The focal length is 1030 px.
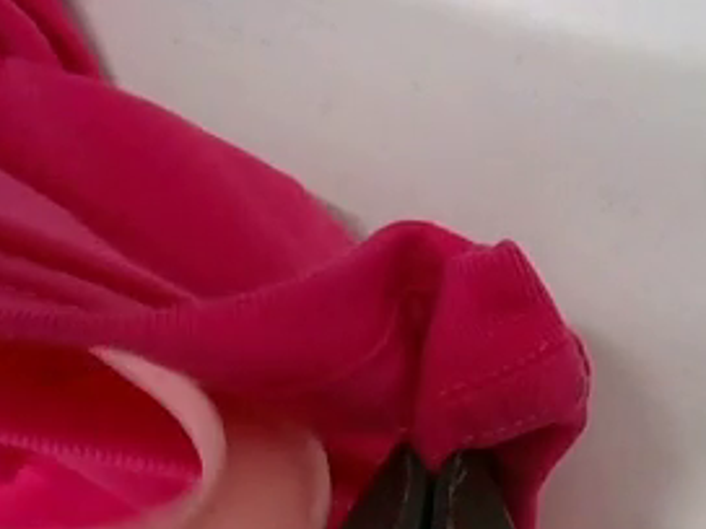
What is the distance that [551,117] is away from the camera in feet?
0.753

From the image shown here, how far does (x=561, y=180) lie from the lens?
0.748ft

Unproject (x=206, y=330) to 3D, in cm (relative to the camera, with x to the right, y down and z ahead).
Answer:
(-2.4, 1.1, 17.3)

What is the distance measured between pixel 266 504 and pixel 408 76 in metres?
0.114

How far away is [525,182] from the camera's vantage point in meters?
0.232

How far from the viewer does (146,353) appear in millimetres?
175

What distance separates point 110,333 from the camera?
6.91 inches

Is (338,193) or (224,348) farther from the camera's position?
(338,193)

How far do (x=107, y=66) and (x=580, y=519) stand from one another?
0.175 m

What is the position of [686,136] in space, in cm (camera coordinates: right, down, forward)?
(7.1, -2.8, 21.4)

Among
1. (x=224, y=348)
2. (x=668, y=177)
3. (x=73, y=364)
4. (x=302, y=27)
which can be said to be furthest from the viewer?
(x=302, y=27)

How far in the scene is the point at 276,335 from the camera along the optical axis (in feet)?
0.559

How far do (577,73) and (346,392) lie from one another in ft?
0.324

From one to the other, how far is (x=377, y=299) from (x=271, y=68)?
11.6 cm

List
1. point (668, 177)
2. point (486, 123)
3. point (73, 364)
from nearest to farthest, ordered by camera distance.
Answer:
point (73, 364), point (668, 177), point (486, 123)

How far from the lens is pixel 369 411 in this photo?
172 millimetres

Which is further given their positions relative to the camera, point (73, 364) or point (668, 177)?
point (668, 177)

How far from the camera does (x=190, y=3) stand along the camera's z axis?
28.0 cm

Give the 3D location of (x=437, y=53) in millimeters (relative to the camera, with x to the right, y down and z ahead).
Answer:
(20, -50, 244)

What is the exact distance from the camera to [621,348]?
0.219 meters

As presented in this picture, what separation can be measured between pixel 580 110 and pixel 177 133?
9.6cm

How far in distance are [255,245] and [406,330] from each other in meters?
0.080

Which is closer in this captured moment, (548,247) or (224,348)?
(224,348)
